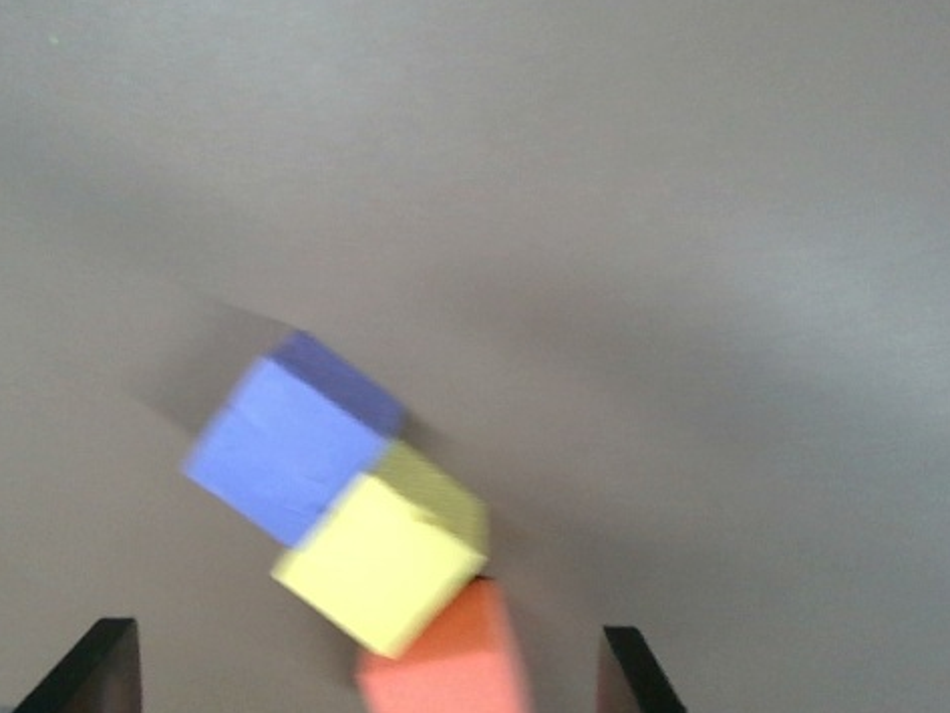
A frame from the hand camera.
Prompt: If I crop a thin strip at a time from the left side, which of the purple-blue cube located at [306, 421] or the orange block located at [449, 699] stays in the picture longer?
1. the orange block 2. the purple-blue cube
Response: 1

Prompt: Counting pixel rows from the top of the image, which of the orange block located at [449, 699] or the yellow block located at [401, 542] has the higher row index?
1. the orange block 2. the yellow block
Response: 1

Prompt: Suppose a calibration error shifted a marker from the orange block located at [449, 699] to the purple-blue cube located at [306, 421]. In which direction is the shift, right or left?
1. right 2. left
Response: 2

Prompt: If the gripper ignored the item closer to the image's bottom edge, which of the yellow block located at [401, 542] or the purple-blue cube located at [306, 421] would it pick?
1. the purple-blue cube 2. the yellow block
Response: 1

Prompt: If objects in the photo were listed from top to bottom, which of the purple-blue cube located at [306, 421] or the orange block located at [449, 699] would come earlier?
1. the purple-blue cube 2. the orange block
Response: 1

